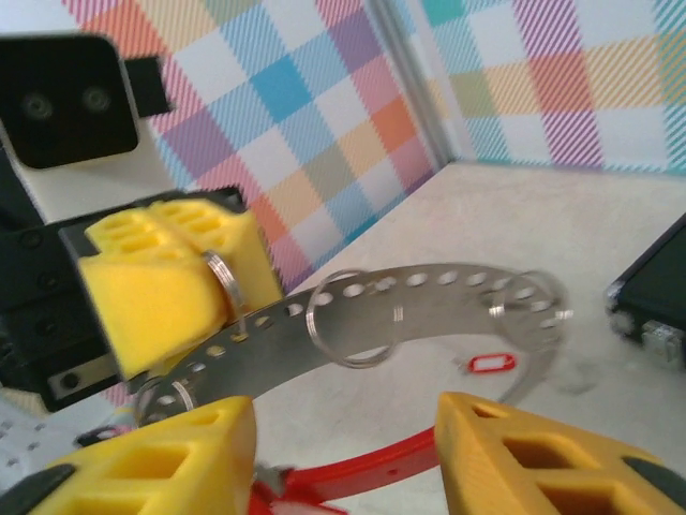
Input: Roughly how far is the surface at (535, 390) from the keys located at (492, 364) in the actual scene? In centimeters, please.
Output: ~5.2 cm
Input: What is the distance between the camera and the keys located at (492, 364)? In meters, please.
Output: ~0.439 m
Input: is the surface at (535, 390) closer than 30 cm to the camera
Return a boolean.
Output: false
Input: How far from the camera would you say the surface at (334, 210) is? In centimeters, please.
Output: ~84.7 cm
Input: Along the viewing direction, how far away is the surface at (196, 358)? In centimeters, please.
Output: ~10.4 cm
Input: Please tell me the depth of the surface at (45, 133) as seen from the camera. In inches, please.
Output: ~5.5 in
